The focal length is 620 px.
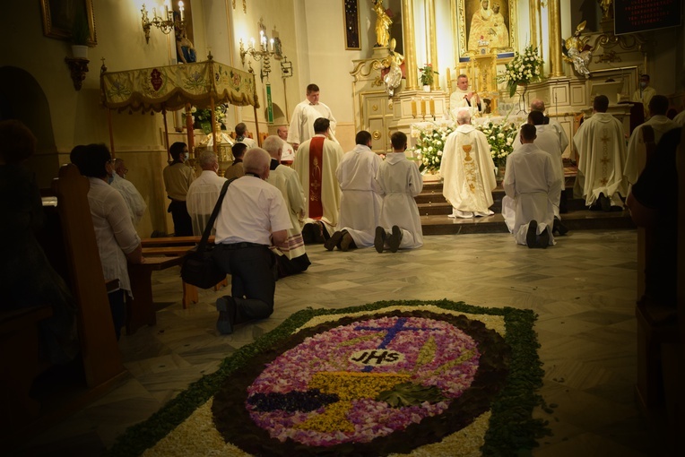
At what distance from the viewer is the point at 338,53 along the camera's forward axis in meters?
18.2

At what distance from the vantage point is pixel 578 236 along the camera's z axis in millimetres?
8328

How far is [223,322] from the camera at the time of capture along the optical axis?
15.6 feet

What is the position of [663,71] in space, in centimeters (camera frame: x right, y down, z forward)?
(782, -383, 1500)

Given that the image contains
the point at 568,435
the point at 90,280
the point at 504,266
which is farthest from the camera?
the point at 504,266

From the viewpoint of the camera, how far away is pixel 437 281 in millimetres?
6145

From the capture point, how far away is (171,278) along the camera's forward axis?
24.8 ft

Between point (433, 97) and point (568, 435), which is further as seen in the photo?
point (433, 97)

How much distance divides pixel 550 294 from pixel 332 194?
4.83m

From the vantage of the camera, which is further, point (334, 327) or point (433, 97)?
point (433, 97)

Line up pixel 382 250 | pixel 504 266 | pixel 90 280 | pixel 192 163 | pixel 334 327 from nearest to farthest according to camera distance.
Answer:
pixel 90 280
pixel 334 327
pixel 504 266
pixel 382 250
pixel 192 163

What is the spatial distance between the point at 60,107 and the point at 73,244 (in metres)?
5.44

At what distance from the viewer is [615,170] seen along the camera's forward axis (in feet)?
31.6

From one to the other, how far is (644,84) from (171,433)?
14.4 m

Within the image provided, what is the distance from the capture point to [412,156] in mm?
15141

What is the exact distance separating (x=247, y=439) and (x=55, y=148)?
6541 millimetres

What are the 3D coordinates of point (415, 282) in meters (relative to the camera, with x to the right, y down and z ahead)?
(0.73, 0.54, 6.17)

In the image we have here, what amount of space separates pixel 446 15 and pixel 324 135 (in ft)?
30.7

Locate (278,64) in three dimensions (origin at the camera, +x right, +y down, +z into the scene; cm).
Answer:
(-171, -440, 1647)

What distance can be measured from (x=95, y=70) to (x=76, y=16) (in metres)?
0.87

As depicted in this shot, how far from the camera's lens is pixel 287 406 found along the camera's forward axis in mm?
3295

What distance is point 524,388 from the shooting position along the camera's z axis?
3.32m

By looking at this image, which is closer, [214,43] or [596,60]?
[214,43]
